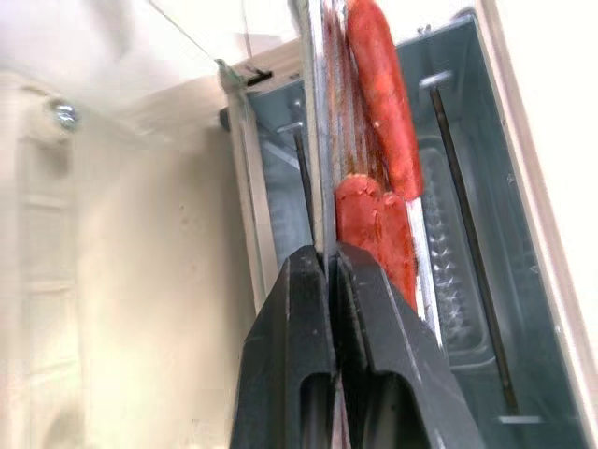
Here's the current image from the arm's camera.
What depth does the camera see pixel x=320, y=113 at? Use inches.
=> about 3.8 inches
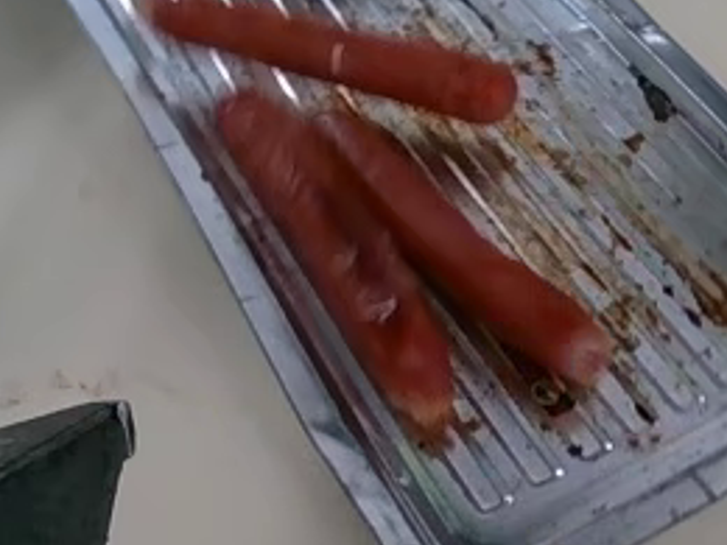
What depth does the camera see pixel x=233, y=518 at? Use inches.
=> about 9.6 inches
